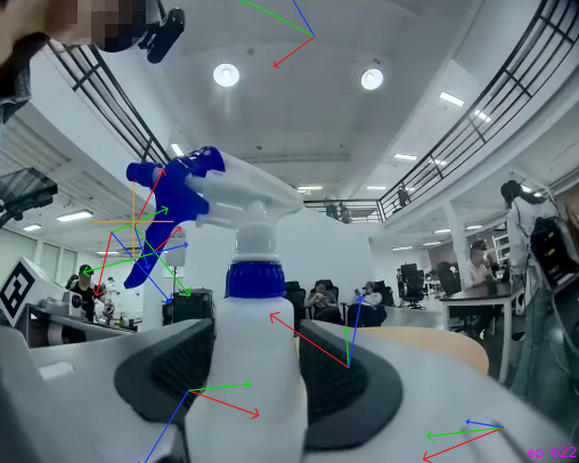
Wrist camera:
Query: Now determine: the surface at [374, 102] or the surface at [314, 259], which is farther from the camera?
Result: The surface at [374, 102] sits farther back.
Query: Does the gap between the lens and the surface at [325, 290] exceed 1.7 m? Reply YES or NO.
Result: YES
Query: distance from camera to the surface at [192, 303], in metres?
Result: 1.91 m from the camera.
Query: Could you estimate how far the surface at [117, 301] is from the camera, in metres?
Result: Looks like 3.91 m.
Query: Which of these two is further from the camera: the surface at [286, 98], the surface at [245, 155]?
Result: The surface at [245, 155] is further away.
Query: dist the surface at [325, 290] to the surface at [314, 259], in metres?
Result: Best guess: 0.59 m.
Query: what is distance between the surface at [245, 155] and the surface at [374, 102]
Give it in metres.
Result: Approximately 4.22 m.
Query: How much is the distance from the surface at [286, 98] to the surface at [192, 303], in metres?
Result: Around 4.90 m, point to point.
